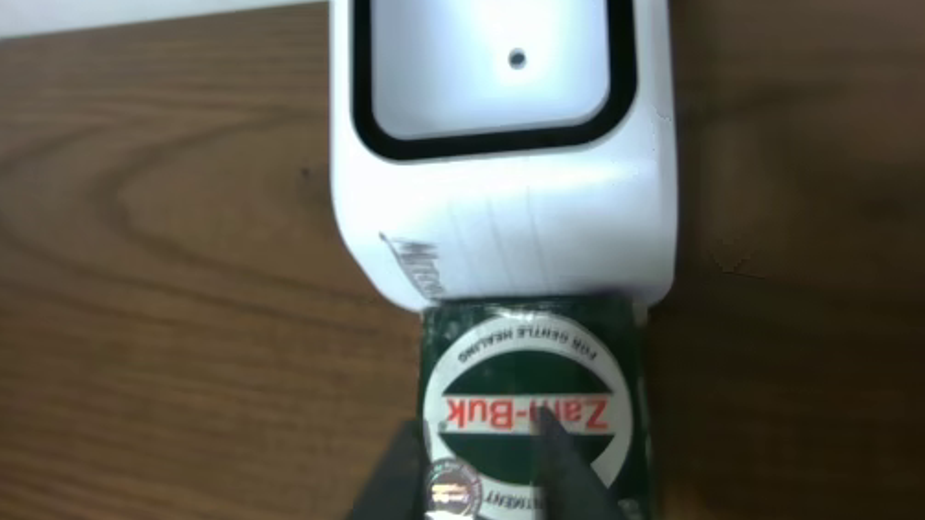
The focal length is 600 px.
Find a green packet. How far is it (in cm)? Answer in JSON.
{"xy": [521, 355], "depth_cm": 15.4}
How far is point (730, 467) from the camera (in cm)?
16.4
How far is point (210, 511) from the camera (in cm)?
19.8
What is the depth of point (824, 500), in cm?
15.5
